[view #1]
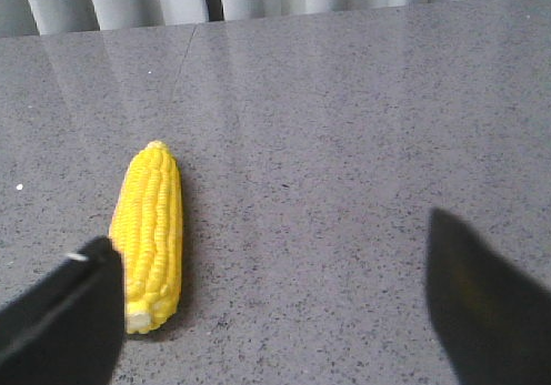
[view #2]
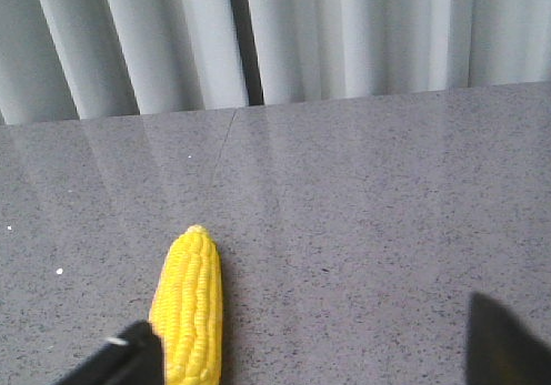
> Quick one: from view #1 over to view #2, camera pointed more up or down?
up
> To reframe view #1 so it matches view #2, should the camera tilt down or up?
up
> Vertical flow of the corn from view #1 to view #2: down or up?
down
